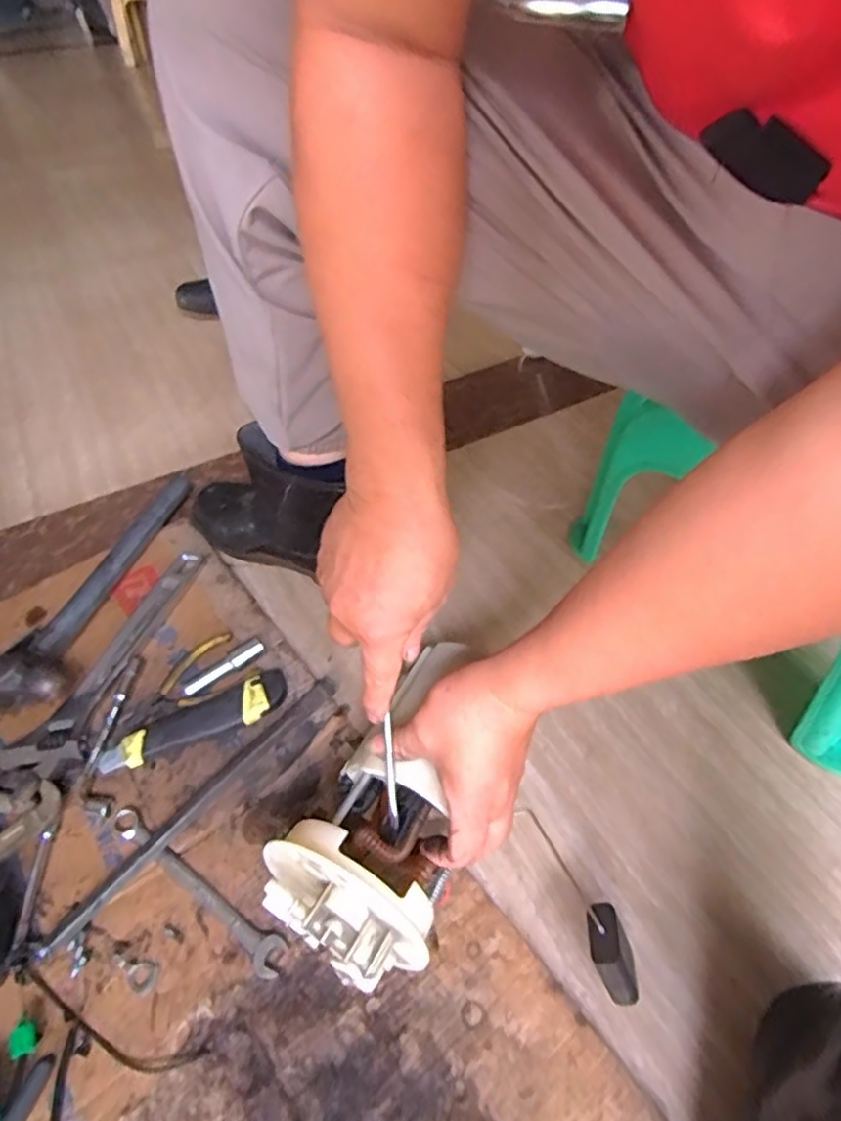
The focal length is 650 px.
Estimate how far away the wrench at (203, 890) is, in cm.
47.7
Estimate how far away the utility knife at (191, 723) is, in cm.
56.5
